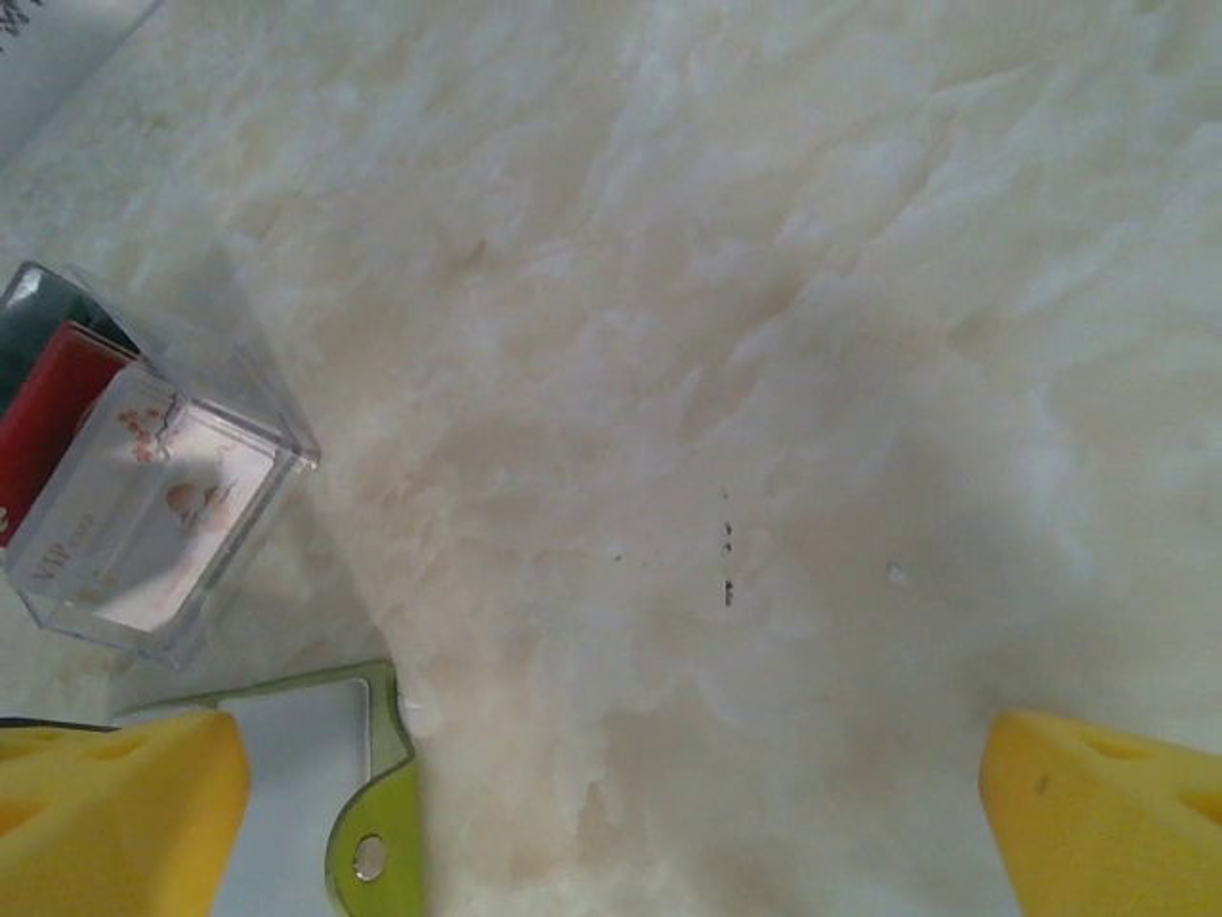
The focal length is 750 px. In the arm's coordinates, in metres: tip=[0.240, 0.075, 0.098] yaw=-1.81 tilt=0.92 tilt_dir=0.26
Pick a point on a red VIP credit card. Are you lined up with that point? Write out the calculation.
Red VIP credit card: at (79, 363)
Going straight down, the gripper lands at: (826, 734)
Error right in the image ~ -0.234 m
Error up in the image ~ 0.123 m
Image right, in the arm's axes = (cos(yaw), sin(yaw)) = (cos(-1.81), sin(-1.81)) = (-0.237, -0.972)
Image up, in the arm's axes = (-sin(yaw), cos(yaw)) = (0.972, -0.237)
Move = error right * image right + error up * image up = -0.234 * (-0.237, -0.972) + 0.123 * (0.972, -0.237) = (0.175, 0.198) m
New position = tip + move = (0.240, 0.075) + (0.175, 0.198) = (0.415, 0.273) m
Length of the move = sqrt(0.175**2 + 0.198**2) = 0.264 m
Lined up (within 0.02 m)? 0.264 >= 0.02, so no
